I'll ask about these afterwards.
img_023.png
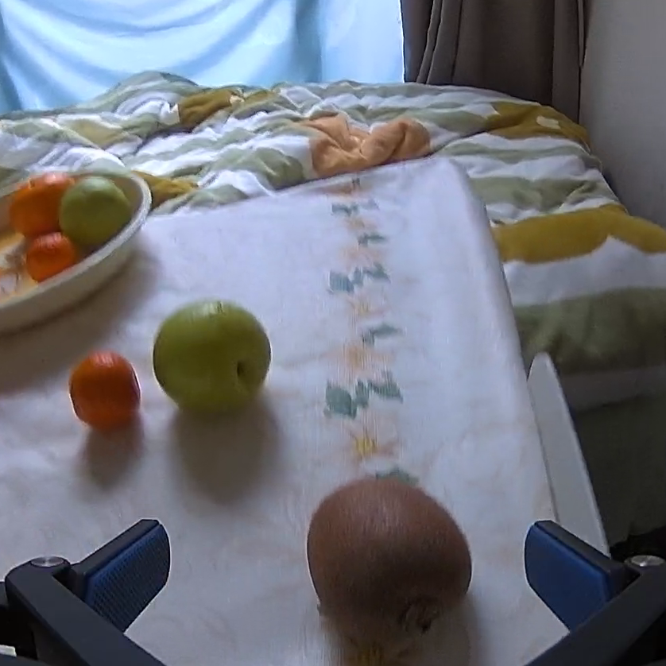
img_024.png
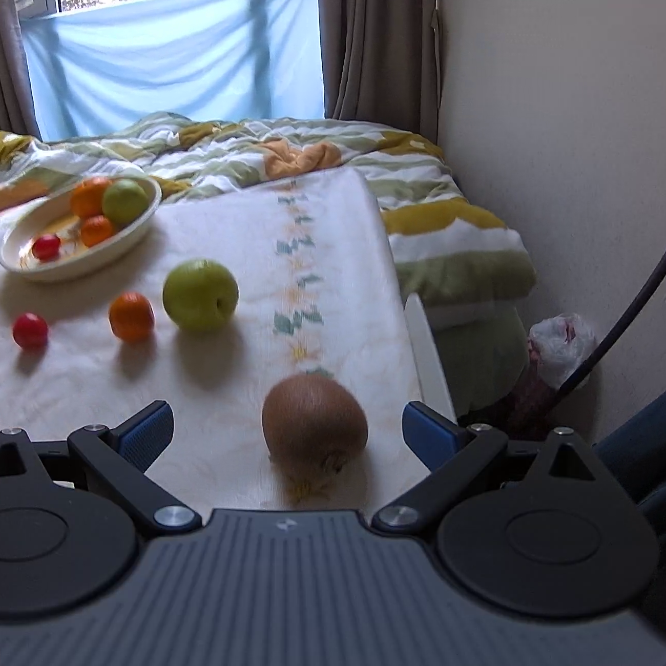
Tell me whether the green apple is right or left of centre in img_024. left
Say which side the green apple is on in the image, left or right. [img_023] left
